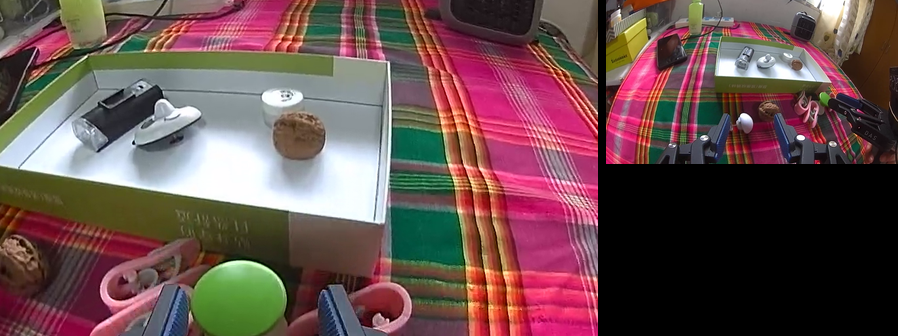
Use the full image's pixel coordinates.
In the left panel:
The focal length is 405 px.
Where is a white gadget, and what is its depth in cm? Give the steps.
Pixel: (166, 124)
Edges: (135, 146), (182, 107)
Apparent size = sqrt((182 - 135)**2 + (146 - 107)**2) = 61 px
Real size ~ 3.7 cm
Distance = focal length * real size / apparent size = 405 * 3.7 / 61 = 24.6 cm
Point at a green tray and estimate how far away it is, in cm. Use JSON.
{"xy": [148, 207], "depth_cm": 17.8}
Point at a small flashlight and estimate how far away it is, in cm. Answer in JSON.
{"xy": [114, 120], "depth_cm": 25.9}
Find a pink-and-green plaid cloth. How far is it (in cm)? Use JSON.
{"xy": [547, 215], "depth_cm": 18.0}
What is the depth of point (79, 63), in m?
0.298
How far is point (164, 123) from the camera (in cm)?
23.5
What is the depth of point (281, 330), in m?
0.139
